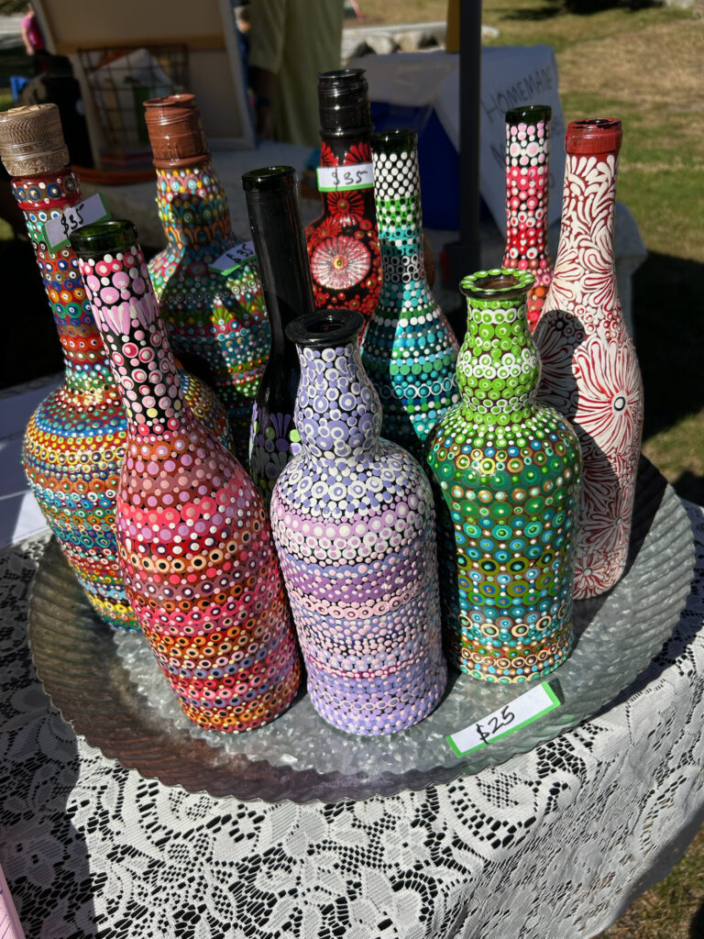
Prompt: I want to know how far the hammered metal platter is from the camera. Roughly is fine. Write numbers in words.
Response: six hundred seventy-one millimetres

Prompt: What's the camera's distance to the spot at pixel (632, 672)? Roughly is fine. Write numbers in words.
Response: six hundred fifty-five millimetres

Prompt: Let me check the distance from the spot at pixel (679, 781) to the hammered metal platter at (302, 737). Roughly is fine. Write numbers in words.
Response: two hundred forty-nine millimetres

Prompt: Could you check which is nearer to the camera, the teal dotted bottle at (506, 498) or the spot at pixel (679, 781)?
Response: the teal dotted bottle at (506, 498)

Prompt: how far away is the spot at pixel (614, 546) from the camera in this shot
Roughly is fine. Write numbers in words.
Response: seven hundred thirty-six millimetres

